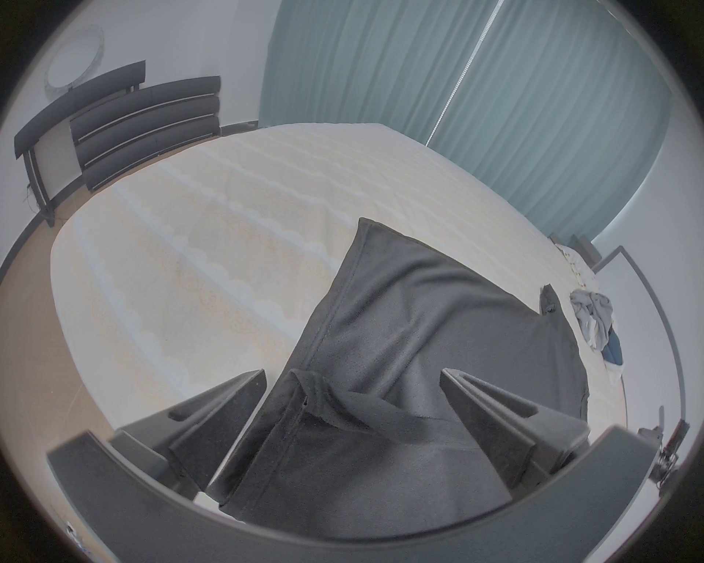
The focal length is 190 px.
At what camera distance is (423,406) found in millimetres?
123

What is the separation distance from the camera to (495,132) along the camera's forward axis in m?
0.918

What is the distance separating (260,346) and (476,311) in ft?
0.749

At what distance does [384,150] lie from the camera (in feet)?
1.756

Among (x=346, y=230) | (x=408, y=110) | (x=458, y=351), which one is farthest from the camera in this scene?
(x=408, y=110)

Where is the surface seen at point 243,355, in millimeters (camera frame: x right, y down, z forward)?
(-73, 51, 115)

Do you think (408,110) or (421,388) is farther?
(408,110)

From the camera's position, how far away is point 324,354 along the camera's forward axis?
0.130 meters

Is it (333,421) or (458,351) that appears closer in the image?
(333,421)

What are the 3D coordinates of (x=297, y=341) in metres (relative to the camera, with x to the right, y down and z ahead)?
(-0.039, 0.044, 0.134)

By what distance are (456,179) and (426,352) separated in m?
0.800

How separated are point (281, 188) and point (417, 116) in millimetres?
1517

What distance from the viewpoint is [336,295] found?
0.163 meters

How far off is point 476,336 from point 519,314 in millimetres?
138

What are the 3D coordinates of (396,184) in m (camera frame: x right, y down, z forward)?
(0.097, -0.204, 0.368)

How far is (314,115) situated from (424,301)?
79.36 inches

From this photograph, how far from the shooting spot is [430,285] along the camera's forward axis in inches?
7.89

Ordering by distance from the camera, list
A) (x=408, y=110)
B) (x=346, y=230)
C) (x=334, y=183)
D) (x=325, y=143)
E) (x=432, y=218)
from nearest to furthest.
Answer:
1. (x=346, y=230)
2. (x=334, y=183)
3. (x=432, y=218)
4. (x=325, y=143)
5. (x=408, y=110)

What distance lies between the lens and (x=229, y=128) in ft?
4.466

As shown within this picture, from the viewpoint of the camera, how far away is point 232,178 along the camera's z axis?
221 millimetres

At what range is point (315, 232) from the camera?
0.205 m

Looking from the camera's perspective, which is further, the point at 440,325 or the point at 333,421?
the point at 440,325

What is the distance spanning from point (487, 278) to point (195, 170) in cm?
48.6
